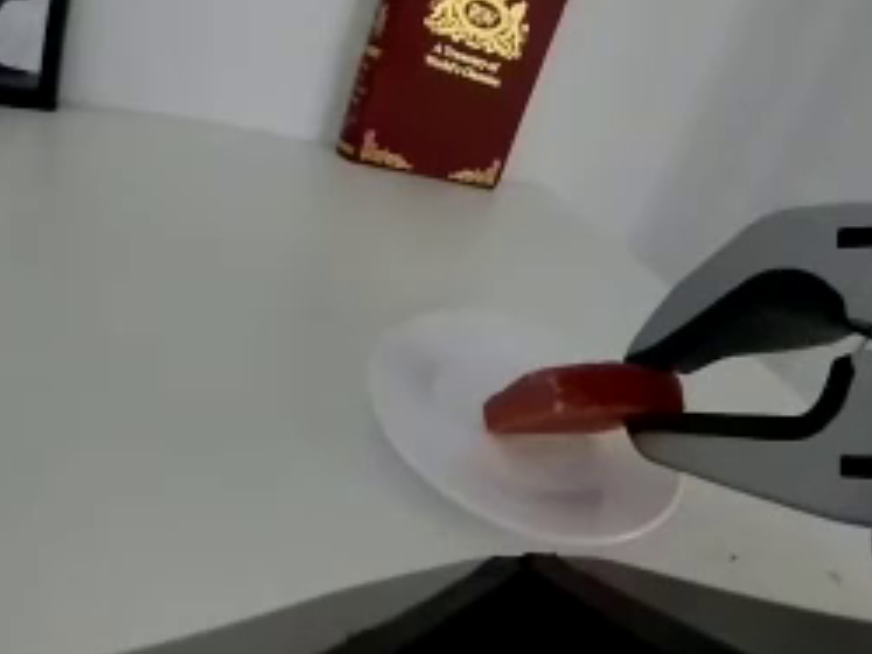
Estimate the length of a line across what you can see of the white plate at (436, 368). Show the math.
Real size ~ 15.1 cm
Opposite edges: (373, 353), (674, 503)
Apparent size = sqrt((674 - 373)**2 + (503 - 353)**2) = 336 px
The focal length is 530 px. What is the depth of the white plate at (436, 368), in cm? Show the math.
Distance from the camera = focal length * real size / apparent size = 530 * 15.1 / 336 = 23.8 cm
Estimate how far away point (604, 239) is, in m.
0.58
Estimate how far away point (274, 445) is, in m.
0.18
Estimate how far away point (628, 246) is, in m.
0.81
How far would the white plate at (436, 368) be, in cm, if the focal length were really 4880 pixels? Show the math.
Distance from the camera = focal length * real size / apparent size = 4880 * 15.1 / 336 = 219.3 cm
